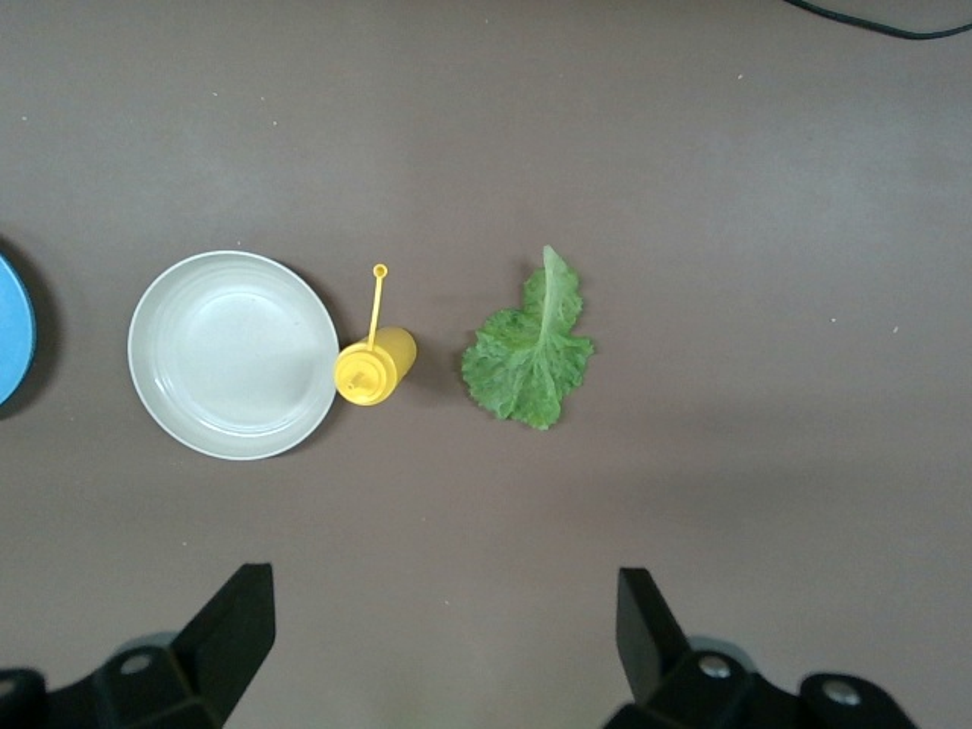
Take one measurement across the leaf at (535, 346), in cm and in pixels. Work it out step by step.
Actual span ~ 14.9 cm
Edges: (493, 412), (578, 281)
Span in the image = sqrt((578 - 493)**2 + (412 - 281)**2) = 156 px
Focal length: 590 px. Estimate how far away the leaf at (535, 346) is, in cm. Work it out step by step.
Distance from the camera = focal length * actual span / span in the image = 590 * 14.9 / 156 = 56.4 cm
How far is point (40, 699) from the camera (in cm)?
10.3
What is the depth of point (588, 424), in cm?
58.9
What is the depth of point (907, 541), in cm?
61.5
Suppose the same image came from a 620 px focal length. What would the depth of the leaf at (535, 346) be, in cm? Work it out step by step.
Distance from the camera = focal length * actual span / span in the image = 620 * 14.9 / 156 = 59.2 cm
